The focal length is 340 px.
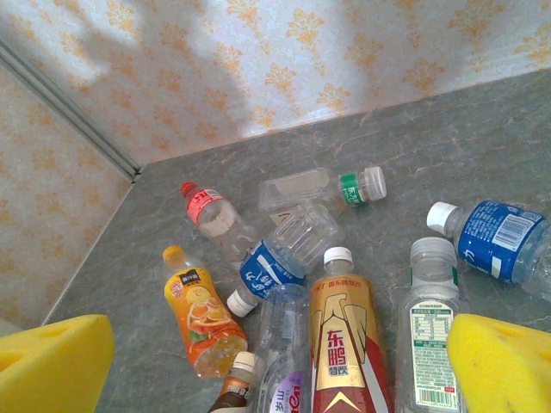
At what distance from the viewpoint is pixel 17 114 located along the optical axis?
26.61 inches

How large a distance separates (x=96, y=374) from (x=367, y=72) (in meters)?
0.531

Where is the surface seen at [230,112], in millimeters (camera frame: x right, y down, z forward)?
(-95, -178, 653)

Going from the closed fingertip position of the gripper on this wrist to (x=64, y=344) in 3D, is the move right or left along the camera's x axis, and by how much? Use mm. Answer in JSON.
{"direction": "left", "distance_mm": 48}

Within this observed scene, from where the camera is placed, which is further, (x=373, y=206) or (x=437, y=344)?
(x=373, y=206)

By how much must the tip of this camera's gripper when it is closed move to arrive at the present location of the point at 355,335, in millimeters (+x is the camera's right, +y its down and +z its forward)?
(63, 74, 184)

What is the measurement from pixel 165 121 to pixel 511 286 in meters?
0.670

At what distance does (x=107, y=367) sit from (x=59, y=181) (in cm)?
78.2

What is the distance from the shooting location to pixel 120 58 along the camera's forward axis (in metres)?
0.620

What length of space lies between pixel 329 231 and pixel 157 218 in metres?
0.402

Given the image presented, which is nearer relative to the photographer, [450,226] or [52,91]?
[450,226]

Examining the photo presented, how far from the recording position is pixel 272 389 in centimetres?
29.1

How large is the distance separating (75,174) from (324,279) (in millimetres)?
689

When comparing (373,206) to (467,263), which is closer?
(467,263)

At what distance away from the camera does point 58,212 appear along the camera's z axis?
72.7cm

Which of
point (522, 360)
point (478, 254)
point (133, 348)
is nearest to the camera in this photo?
point (522, 360)

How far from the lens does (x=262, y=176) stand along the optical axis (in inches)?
22.85

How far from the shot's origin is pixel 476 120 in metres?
0.444

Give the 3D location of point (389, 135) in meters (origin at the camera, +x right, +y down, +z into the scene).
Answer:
(0.165, -0.102, 0.502)

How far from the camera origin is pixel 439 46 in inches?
18.16

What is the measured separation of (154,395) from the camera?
405 millimetres

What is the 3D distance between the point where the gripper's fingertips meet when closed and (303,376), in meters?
0.243

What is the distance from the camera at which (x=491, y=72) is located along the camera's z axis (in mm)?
470

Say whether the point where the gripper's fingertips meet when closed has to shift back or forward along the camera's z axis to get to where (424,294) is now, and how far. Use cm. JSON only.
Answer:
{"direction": "forward", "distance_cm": 18.7}

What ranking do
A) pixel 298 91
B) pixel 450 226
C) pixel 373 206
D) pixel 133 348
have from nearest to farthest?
pixel 450 226 < pixel 373 206 < pixel 133 348 < pixel 298 91

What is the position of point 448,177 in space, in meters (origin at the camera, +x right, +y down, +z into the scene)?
(0.206, -0.032, 0.408)

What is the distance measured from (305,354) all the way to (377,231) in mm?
170
